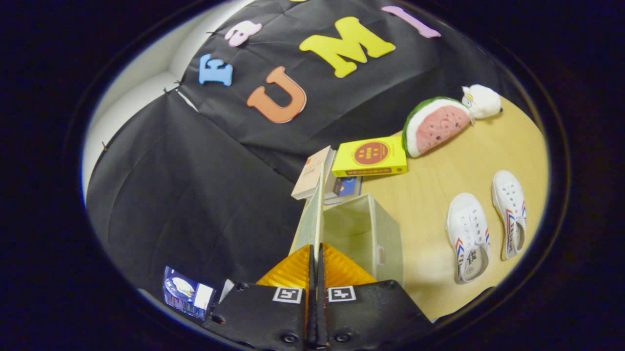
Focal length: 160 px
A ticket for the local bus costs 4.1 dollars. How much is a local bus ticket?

4.1 dollars

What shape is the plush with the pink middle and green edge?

It is shaped like a half-round slice of watermelon.

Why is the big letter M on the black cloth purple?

It isn't purple; the M is yellow.

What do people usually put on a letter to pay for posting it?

A postage stamp

From where the camera is, is the watermelon-slice plush located at 437,126 the more distant one compared to the yellow book located at 371,156? Answer in JSON.

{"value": false}

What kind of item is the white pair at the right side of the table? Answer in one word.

Shoes

